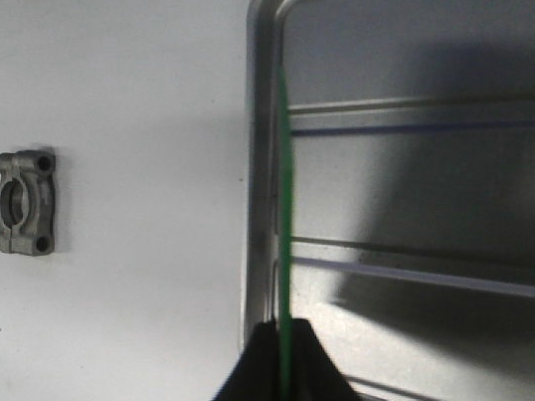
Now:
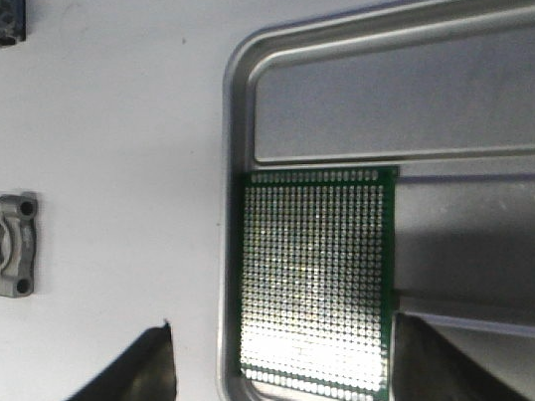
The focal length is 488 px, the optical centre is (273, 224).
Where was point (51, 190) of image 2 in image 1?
[68, 144]
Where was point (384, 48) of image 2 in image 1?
out of view
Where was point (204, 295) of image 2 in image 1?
[226, 254]
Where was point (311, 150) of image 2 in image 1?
[345, 95]
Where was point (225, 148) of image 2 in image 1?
[249, 95]
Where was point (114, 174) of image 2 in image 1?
[132, 127]
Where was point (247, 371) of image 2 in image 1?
hidden
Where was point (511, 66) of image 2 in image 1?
out of view
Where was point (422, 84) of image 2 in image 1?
[476, 14]
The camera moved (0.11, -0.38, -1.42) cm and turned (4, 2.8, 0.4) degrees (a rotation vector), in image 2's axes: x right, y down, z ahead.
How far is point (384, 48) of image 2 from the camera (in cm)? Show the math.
Match in image 1: out of view, so can't triangulate
Depth by eye ≈ 16.1 cm
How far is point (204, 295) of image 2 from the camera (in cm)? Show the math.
Match in image 1: (226, 254)
Lens distortion: small
With the camera's turn undone = (226, 254) rotated by (-4, -2.8, -0.4) degrees = (202, 289)
Parallax in y = 289 − 295 = -6 px, too small to triangulate
Depth by eye ≈ 20.2 cm
